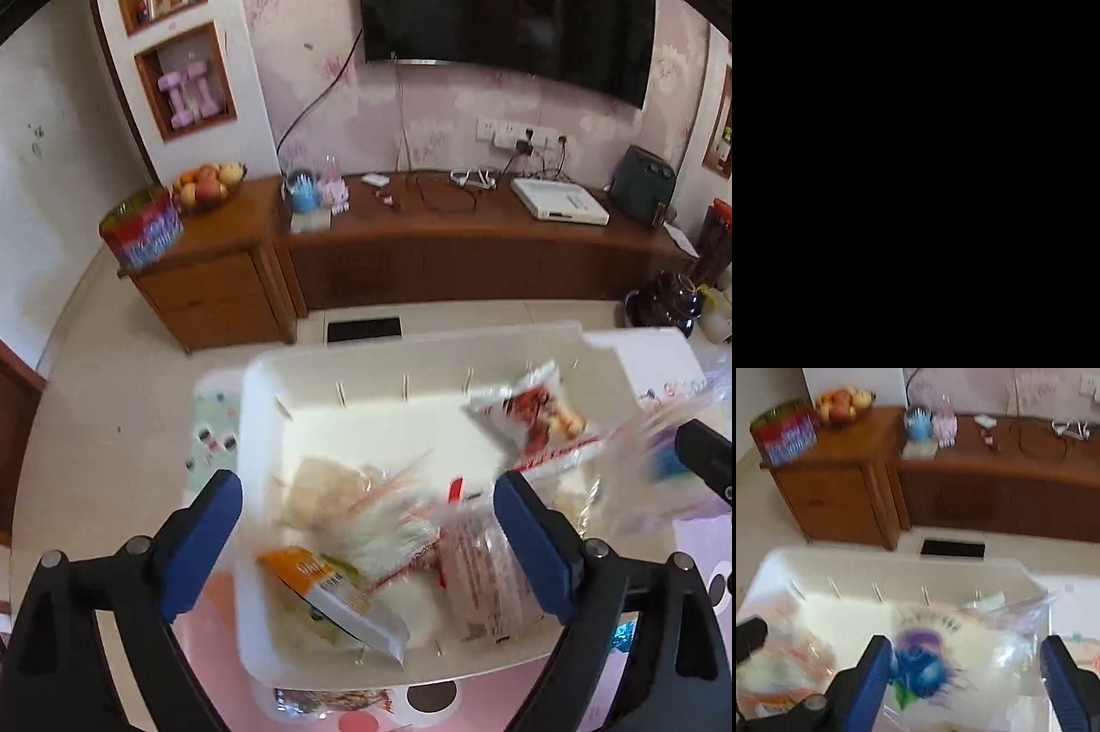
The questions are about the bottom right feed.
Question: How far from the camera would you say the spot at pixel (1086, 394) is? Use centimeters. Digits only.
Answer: 104.4

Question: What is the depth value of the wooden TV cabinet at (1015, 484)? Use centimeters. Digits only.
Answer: 105.8

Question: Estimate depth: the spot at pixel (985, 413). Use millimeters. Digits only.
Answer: 1273

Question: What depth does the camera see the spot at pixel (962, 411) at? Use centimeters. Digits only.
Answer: 130.0

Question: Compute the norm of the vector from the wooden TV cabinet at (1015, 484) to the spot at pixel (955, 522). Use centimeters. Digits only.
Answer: 32.8

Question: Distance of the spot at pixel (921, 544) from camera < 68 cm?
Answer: Nope

